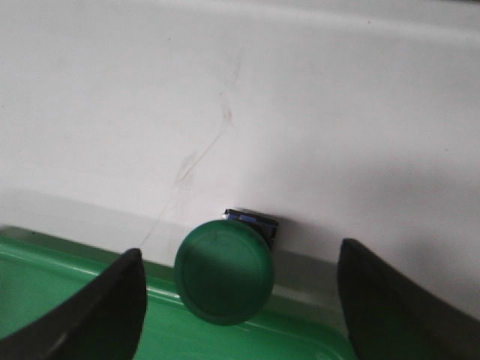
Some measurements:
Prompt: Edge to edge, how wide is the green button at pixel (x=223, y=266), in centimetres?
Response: 3.7

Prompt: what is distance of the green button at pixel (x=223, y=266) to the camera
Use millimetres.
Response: 138

